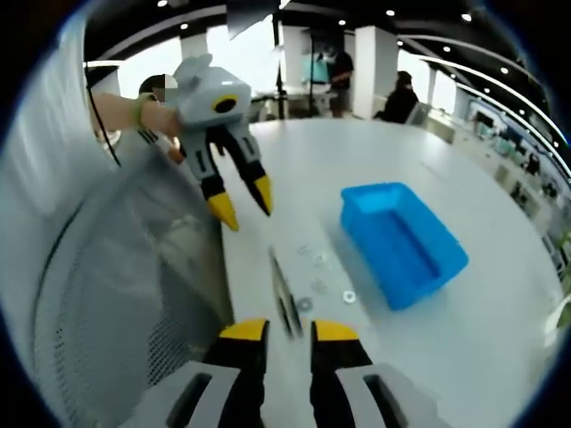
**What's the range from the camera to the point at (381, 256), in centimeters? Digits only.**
18.6

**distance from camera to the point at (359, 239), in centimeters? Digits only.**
23.0

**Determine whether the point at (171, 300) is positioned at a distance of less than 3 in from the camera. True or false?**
False

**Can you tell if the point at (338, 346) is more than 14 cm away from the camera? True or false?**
False

